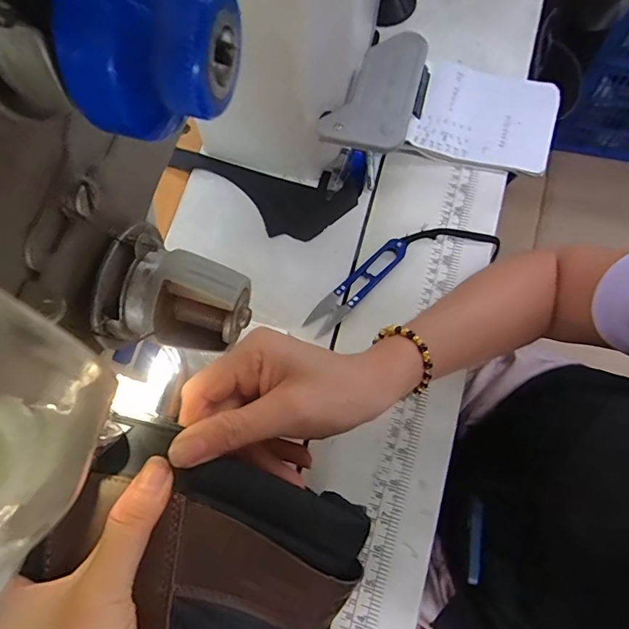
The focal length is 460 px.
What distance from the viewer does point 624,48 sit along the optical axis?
43.87 inches

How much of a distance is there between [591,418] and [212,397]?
423 mm

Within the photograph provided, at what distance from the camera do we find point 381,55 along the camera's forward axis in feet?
1.280

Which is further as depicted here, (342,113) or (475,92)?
(475,92)

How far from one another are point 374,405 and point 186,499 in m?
0.103

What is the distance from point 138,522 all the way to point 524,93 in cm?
50.6

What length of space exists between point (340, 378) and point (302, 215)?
251mm

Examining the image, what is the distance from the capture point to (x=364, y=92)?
37.7 centimetres

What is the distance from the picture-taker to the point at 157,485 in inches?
7.93

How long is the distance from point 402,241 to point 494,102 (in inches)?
7.17

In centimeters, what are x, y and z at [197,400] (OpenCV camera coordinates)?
(-5.7, 4.2, 22.5)

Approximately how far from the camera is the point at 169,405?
228mm

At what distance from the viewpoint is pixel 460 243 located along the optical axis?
432 mm

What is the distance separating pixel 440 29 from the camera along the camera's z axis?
0.540 m

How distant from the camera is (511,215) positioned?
1545 millimetres

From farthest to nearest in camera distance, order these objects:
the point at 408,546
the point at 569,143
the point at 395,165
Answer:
the point at 569,143
the point at 395,165
the point at 408,546

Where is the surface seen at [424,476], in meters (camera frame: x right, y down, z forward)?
(0.090, 0.133, 0.376)

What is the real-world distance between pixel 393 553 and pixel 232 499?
0.206 metres

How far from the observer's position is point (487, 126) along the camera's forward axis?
46.3 cm

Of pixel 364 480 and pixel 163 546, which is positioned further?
pixel 364 480

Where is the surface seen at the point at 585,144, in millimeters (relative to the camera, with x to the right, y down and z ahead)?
(867, -543, 1475)

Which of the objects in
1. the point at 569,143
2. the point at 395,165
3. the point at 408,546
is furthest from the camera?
the point at 569,143

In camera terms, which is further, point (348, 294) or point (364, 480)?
point (348, 294)
